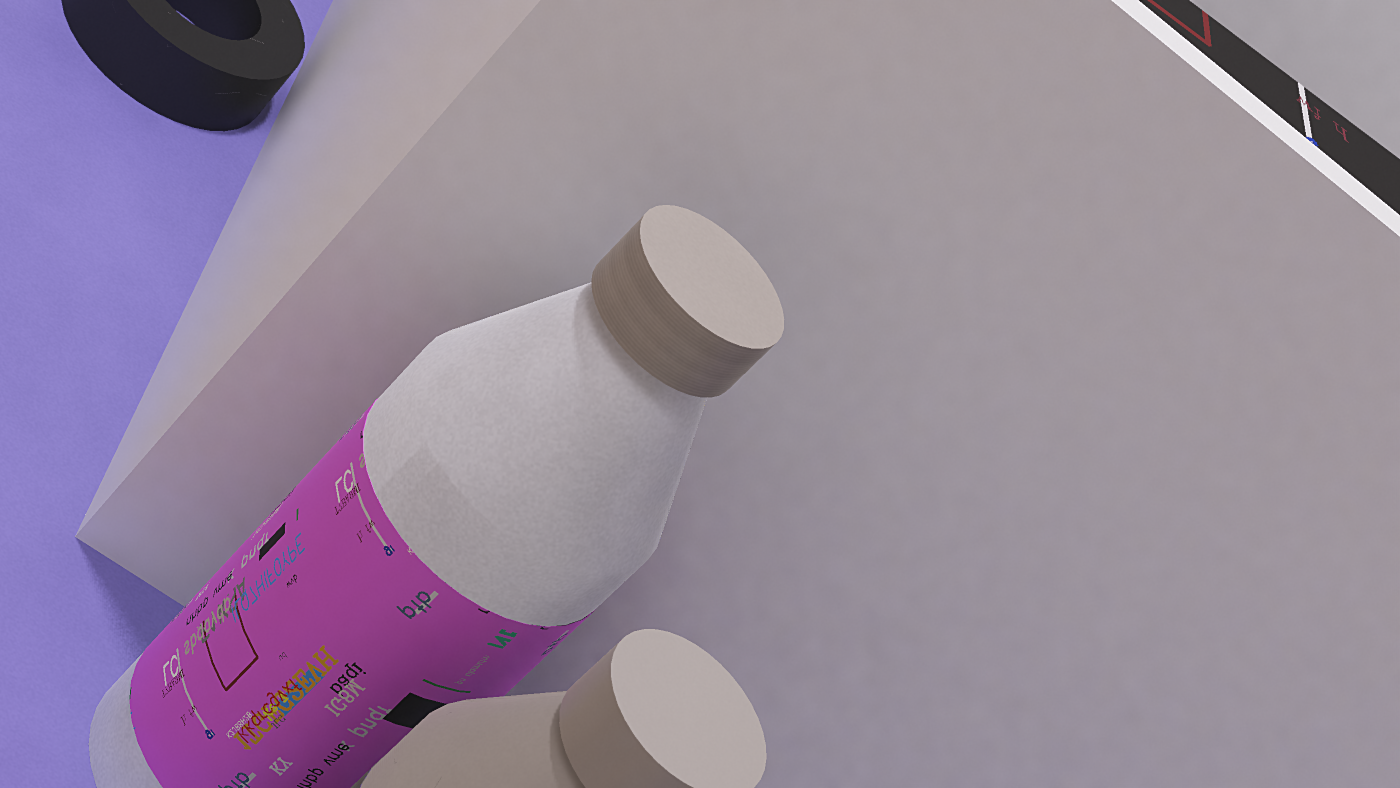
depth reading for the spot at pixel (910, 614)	0.513 metres
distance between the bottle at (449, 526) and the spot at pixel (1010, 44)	0.123 metres
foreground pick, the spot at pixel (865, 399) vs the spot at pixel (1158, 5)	The spot at pixel (865, 399)
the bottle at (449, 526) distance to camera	0.432 metres
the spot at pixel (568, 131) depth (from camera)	0.459 metres
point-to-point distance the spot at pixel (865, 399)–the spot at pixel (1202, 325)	0.063 metres
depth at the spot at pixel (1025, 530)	0.498 metres
